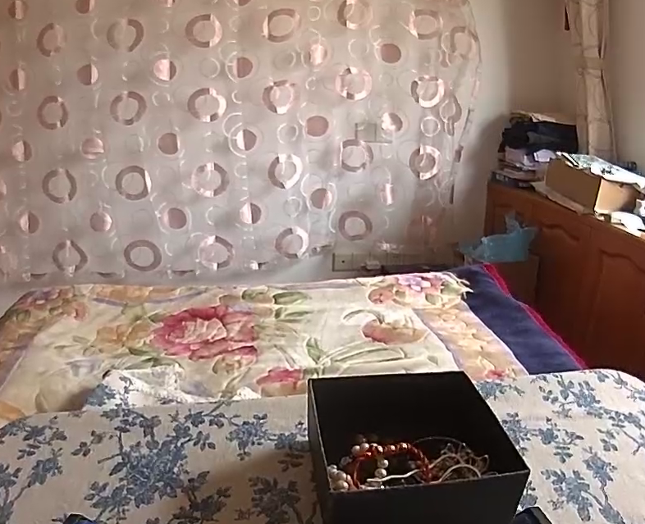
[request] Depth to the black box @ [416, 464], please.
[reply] around 327 mm
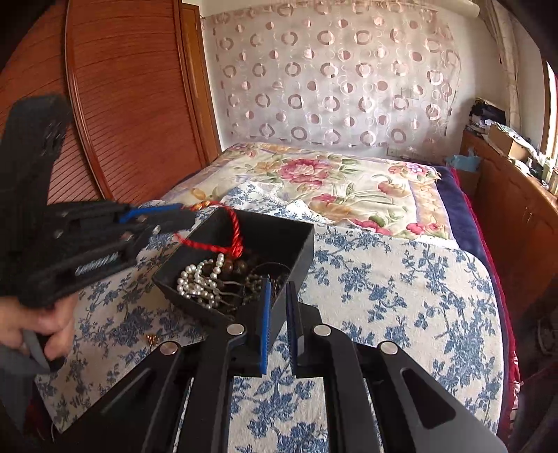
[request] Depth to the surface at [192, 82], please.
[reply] around 989 mm
